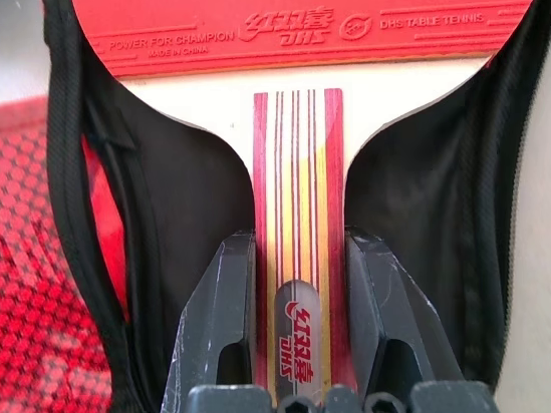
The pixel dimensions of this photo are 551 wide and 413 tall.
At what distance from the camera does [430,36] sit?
104 mm

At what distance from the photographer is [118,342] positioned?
125 millimetres

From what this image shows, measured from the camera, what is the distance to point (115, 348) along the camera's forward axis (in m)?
0.13

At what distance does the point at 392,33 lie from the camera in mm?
106

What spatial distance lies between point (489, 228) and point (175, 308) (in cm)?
10.2

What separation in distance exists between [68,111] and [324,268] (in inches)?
3.93

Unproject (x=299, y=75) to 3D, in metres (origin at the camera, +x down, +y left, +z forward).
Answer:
(-0.036, -0.007, 0.109)

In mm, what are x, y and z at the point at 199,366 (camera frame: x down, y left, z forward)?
(28, 13, 68)

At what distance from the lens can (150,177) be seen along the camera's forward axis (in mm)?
137

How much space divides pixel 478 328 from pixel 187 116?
0.352 ft

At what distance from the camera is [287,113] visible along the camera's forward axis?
10.8 centimetres

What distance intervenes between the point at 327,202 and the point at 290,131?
0.02m

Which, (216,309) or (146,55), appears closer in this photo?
(216,309)

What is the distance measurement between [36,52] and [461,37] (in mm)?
149

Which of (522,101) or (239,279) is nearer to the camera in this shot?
(239,279)

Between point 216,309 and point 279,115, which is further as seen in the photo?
point 279,115

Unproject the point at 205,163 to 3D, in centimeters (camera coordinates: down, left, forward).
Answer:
(-1.4, 2.4, 13.5)

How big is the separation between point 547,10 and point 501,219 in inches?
2.62

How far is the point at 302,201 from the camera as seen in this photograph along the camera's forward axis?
104 millimetres

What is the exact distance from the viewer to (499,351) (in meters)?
0.11

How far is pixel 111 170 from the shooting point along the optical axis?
133mm
